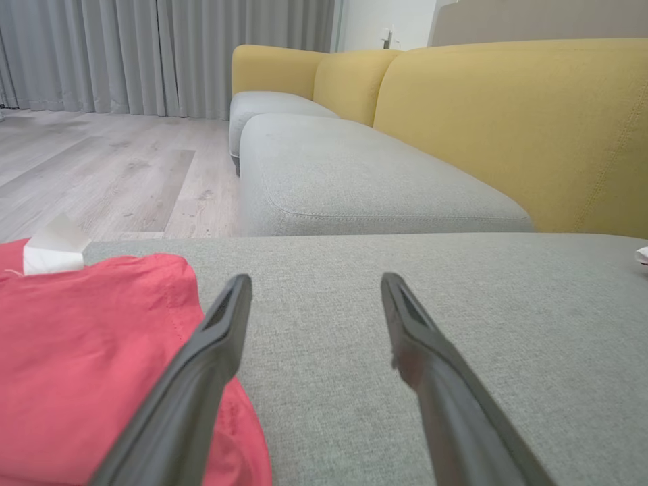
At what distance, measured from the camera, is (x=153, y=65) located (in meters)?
2.96

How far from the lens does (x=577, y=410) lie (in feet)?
0.60

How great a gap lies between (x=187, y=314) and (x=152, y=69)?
3.55 metres

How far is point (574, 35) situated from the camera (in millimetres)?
969

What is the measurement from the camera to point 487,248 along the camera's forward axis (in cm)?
38.0

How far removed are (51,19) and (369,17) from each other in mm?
2597

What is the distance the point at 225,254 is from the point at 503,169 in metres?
0.76

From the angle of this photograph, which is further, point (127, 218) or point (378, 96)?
point (378, 96)

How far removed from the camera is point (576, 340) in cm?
23.7

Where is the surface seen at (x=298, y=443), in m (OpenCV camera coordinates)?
(-0.012, 0.094, 0.149)

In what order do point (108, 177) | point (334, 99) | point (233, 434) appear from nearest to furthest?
point (233, 434)
point (108, 177)
point (334, 99)

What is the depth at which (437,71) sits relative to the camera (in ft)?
3.67

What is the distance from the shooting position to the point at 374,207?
58.0 cm

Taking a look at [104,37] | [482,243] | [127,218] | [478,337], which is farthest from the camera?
[104,37]

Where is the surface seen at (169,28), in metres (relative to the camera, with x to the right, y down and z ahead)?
(-1.354, -1.886, 2.881)

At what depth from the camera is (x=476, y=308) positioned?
0.26 meters

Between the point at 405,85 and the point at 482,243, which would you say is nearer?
the point at 482,243

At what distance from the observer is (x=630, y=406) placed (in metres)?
0.19

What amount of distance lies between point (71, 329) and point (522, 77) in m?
0.96

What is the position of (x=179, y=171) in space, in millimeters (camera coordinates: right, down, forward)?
(-744, -367, 1694)

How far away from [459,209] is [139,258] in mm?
564

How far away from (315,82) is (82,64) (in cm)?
209.5

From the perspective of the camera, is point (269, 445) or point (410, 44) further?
point (410, 44)
